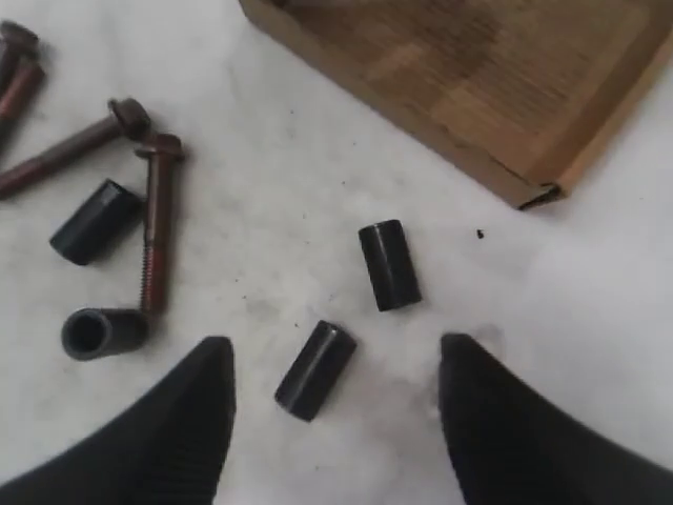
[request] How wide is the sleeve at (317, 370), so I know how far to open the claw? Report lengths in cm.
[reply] around 1.8 centimeters
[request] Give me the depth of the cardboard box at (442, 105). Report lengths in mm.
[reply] around 228 millimeters
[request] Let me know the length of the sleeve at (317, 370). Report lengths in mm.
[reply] around 36 millimeters
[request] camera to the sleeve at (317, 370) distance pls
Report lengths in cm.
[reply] around 19.7 centimeters
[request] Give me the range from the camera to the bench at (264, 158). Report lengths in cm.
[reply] around 22.7 centimeters
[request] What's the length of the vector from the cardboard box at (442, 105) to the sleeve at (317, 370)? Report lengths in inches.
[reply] around 4.9 inches
